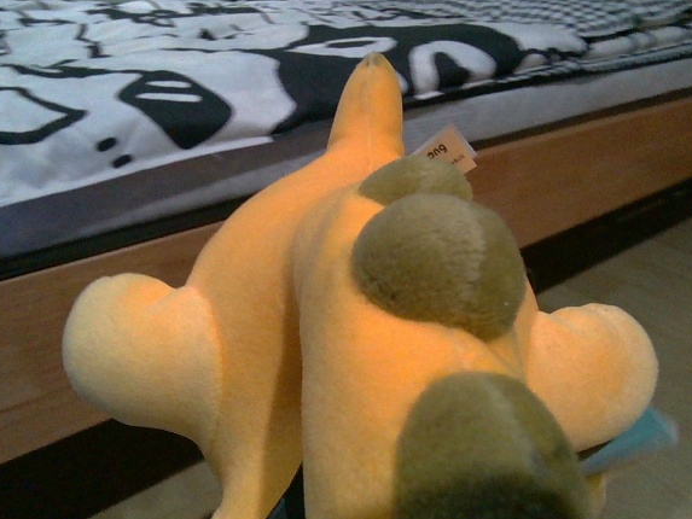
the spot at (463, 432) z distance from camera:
4.9 cm
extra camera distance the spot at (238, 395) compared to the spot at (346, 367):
5.6 cm
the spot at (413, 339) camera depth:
5.9 cm
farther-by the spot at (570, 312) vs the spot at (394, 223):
6.7 cm
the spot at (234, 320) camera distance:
12.2 cm
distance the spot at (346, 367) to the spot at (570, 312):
9.0 cm
